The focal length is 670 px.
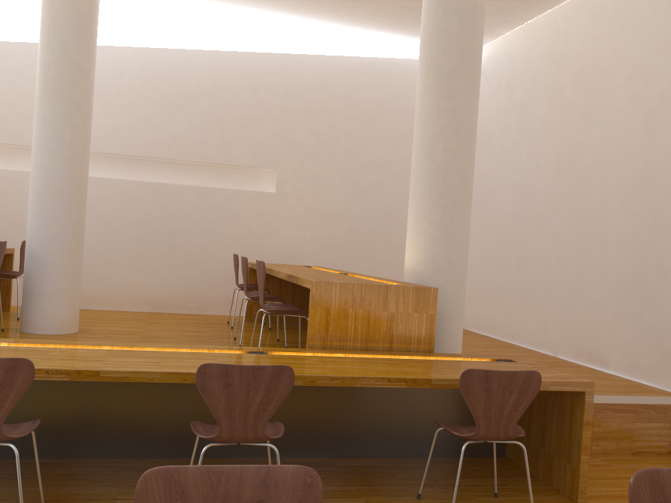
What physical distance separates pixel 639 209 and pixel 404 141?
328 centimetres

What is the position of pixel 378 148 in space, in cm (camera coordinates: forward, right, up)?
(764, 49, 118)

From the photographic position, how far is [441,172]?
14.4 ft

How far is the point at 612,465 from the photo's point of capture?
3.98 m

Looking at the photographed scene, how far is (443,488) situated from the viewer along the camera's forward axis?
3372 millimetres

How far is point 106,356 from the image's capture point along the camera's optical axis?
3.03 metres

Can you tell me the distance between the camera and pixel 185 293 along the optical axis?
7146 mm

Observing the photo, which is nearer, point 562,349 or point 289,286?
point 562,349

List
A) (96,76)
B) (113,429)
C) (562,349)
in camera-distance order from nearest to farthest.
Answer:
(113,429) → (562,349) → (96,76)

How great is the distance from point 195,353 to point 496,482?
1.61 meters

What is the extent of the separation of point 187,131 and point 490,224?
11.2 feet

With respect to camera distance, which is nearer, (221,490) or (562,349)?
(221,490)

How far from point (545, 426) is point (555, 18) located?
4142 mm

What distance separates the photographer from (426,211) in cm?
442

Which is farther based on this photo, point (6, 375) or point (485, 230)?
point (485, 230)

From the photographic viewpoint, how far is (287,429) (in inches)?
144

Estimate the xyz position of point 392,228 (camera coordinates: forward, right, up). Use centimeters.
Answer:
(769, 66, 26)

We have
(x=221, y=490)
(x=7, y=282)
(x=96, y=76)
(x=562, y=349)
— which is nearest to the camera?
(x=221, y=490)

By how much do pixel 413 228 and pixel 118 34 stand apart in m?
4.39

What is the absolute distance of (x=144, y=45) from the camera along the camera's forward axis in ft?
23.3

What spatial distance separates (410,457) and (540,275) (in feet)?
9.45

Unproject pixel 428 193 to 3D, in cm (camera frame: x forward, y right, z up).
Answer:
(441, 62, 38)

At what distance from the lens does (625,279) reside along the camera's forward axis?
16.4 ft
